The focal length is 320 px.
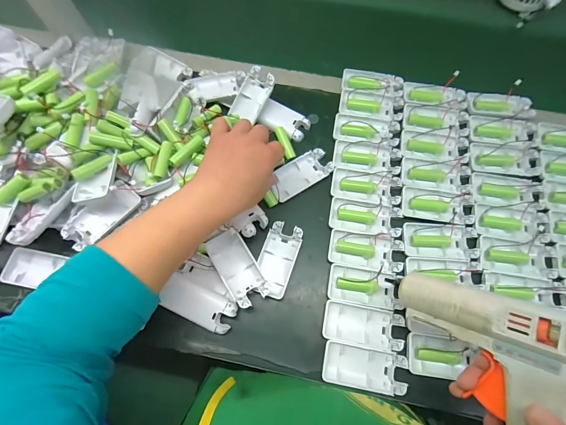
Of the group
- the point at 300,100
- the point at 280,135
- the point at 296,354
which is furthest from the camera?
the point at 300,100

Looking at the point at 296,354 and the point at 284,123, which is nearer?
the point at 296,354

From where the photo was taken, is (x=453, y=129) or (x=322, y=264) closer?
(x=322, y=264)

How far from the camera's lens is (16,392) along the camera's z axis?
217 mm

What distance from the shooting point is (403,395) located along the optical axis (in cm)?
35.7

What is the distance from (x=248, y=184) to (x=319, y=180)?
0.141 metres

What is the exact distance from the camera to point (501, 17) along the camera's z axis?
0.560 metres

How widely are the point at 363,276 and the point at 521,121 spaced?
1.116ft

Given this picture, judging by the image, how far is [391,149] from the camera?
18.17 inches

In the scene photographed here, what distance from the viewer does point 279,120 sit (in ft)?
1.534

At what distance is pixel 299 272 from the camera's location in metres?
0.416

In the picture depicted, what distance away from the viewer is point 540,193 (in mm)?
441

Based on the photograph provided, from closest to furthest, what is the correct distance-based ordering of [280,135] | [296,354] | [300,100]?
[296,354] → [280,135] → [300,100]

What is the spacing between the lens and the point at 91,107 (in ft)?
1.338

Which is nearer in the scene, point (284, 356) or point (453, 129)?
point (284, 356)

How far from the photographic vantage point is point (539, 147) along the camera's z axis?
0.460 m

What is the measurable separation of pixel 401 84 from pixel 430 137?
0.330 ft

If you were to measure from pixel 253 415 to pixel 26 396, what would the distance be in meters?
0.160

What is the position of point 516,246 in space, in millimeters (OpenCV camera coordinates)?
(310, 46, 422)

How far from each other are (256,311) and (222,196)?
16.9 centimetres

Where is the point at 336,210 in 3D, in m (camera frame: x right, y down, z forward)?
(0.073, -0.003, 0.429)

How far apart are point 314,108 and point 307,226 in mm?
196

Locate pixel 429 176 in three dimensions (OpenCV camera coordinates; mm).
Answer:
(207, -50, 449)
